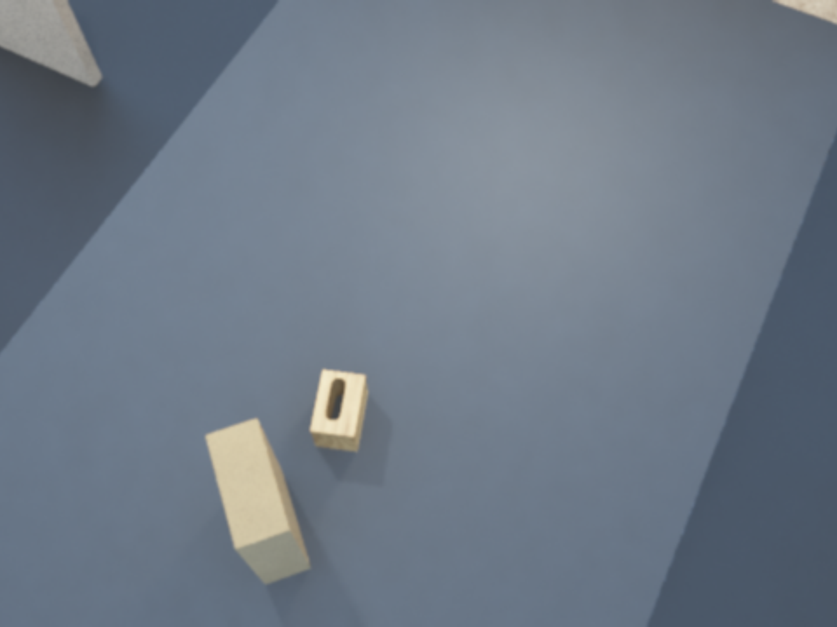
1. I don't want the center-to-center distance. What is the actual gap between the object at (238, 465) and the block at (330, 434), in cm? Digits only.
5.1
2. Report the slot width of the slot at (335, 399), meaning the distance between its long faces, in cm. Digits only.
1.9
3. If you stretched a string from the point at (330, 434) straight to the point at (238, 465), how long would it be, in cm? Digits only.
17.7
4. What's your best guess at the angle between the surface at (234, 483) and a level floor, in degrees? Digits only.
0
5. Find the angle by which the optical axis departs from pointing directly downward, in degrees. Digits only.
27
